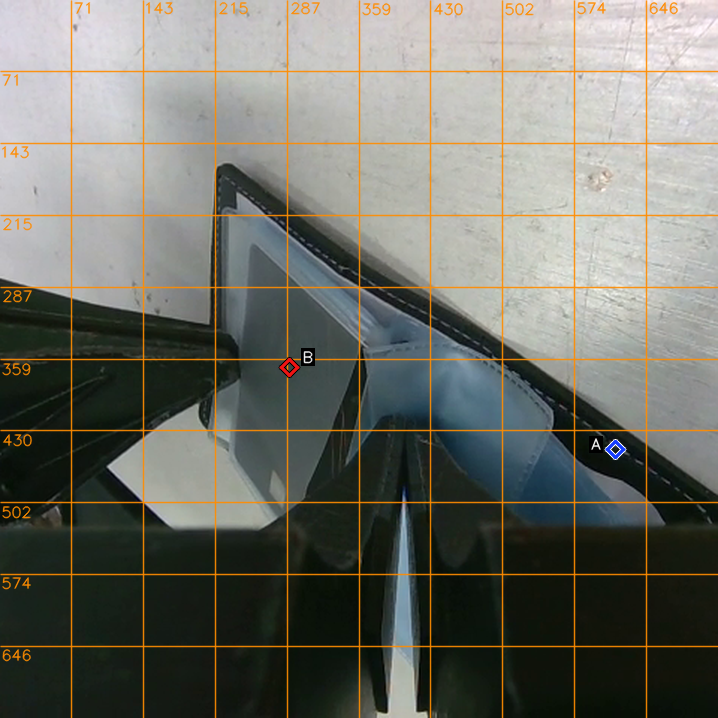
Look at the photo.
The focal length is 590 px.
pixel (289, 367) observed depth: 7 in.
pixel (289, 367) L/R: Left.
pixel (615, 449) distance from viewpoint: 4 in.
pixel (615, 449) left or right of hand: Right.
